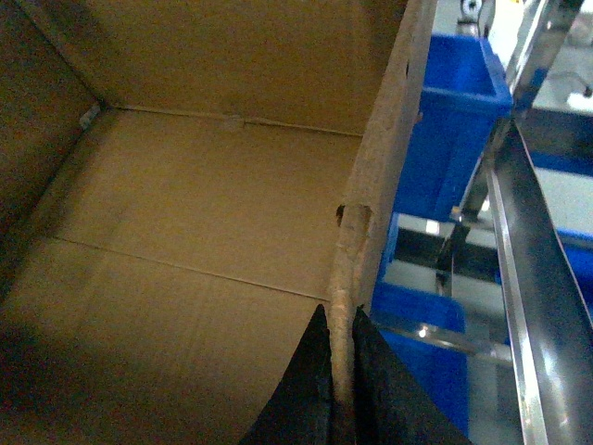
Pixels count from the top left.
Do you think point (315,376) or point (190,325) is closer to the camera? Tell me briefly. That's point (315,376).
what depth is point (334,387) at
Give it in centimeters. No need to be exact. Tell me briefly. Around 7 cm.
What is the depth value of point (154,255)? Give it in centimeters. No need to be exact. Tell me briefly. Roughly 30 cm.
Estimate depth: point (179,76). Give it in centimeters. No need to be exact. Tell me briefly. Its depth is about 32 cm.
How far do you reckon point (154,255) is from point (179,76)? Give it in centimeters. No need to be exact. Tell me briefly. My estimate is 16 cm.
